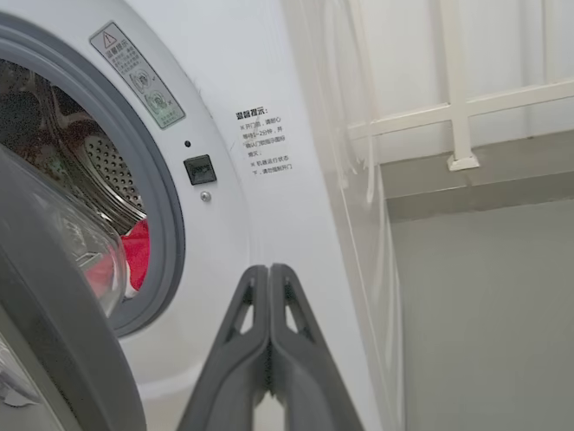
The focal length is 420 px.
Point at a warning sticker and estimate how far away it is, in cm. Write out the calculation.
Location: (112, 42)
Edge pixels: (100, 29), (176, 121)
Apparent size = sqrt((176 - 100)^2 + (121 - 29)^2) = 119 px
True size ≈ 8.2 cm
Distance = focal length * true size / apparent size = 420 * 8.2 / 119 = 28.9 cm
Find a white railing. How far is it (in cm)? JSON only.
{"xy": [512, 97], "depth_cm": 105.5}
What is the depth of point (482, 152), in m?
1.193
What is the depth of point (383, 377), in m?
0.428
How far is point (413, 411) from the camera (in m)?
0.623
